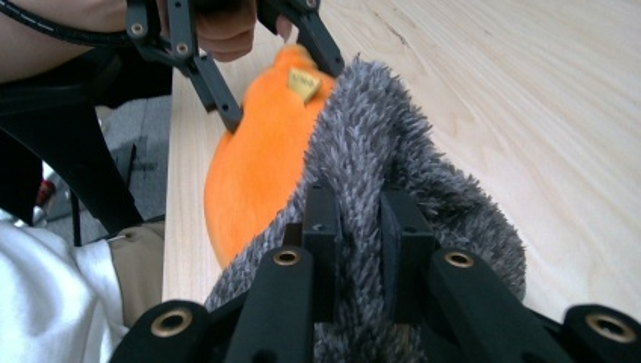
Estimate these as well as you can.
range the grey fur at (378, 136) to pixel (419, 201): 2.2 cm
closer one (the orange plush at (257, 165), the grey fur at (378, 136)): the grey fur
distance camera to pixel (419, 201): 9.3 cm
